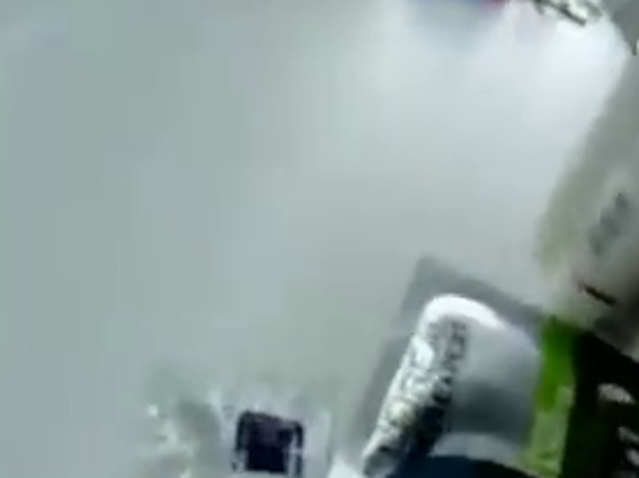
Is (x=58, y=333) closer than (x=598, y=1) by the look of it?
Yes

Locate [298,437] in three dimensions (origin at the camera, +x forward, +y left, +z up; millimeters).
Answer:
(150, 7, -64)

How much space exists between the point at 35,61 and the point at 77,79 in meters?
0.064

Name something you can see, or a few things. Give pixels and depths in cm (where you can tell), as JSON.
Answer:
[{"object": "green-black sachet", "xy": [619, 467], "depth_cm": 15.5}, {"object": "silver-blue pouch", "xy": [446, 419], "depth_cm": 16.0}, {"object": "clear packet", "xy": [227, 467]}]

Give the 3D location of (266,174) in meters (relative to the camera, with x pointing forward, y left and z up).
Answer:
(0.240, 0.025, 0.032)

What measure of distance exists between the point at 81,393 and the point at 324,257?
0.111 m

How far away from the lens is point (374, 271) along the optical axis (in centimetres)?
20.6

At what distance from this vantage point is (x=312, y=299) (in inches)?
7.52

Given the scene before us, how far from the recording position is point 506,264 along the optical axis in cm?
22.3

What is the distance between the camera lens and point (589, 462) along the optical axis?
154 mm

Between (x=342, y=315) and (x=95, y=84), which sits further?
(x=95, y=84)

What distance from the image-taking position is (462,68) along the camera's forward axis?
38.1cm

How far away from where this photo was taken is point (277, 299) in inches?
7.42

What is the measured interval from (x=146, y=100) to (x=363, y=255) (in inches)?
6.64

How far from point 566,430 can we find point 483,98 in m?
0.258

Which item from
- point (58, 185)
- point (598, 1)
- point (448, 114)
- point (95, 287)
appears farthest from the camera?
point (598, 1)

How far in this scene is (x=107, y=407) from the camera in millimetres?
147

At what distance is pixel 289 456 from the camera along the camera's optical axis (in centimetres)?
14.5
